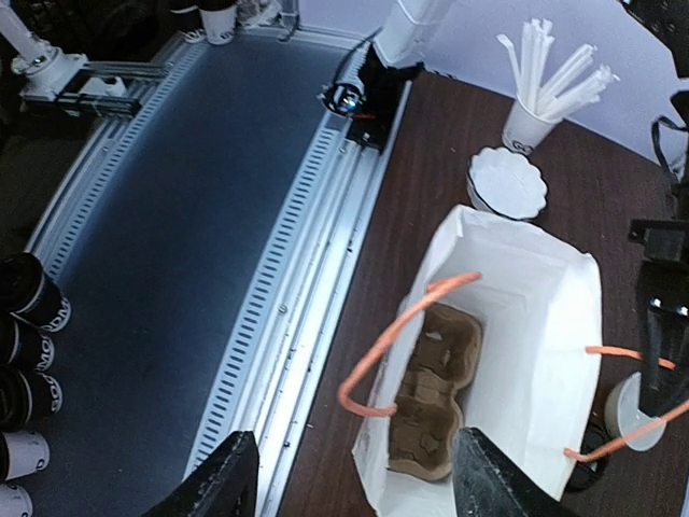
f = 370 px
1. Tell me how far into the scene the brown pulp carrier near x=436, y=404 sits, measured from the camera. Report lengths in m. Just the number.
0.40
2. Checking: how far is the spot at x=657, y=236 from my camera right now? Report lengths in m. Just the number.
0.14
3. depth of the spot at x=234, y=46
Report lengths in m. Just the number.
0.69
4. camera to the spot at x=397, y=416 distance pls
Report lengths in m. Just the number.
0.42
5. Of the spot at x=446, y=245 and the spot at x=219, y=99, which has the smaller depth?
spot at x=446, y=245
6. how far away is the spot at x=188, y=290 from the camera in this shot
Report lengths in m. Just the number.
0.48
7. how far away is the spot at x=415, y=209 from the camera in this shot
Report lengths in m. Just the number.
0.55
